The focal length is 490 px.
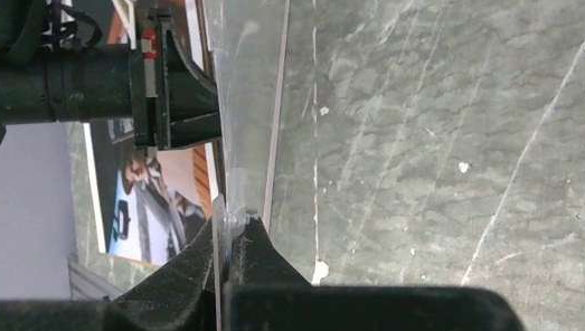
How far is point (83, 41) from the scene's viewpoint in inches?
13.65

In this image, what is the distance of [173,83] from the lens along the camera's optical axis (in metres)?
0.35

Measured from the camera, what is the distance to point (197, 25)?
0.45 meters

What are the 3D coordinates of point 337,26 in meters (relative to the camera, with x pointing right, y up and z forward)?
(0.031, 0.099, 0.348)

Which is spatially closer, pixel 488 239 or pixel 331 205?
pixel 488 239

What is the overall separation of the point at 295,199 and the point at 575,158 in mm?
203

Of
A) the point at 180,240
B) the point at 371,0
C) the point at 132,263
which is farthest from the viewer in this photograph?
the point at 132,263

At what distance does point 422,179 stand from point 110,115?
0.22 metres

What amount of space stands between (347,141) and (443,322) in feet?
1.07

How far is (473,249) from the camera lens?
302 mm

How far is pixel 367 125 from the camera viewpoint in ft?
1.12

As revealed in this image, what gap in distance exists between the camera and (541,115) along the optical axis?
26.6cm

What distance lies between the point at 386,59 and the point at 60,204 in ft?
2.04

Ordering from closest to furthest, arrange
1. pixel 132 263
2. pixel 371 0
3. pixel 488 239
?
pixel 488 239 → pixel 371 0 → pixel 132 263

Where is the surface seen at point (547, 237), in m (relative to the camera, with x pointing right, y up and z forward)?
(0.137, -0.039, 0.272)

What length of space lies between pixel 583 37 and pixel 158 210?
1.439 ft

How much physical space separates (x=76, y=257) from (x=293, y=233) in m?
0.50

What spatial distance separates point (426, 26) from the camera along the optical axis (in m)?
0.30

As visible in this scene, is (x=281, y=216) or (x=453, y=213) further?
(x=281, y=216)

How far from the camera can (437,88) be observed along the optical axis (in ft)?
0.99

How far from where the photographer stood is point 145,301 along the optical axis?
0.08 metres

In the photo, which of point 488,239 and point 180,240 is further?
point 180,240

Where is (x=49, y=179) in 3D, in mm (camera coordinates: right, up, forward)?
(-379, -22, 729)
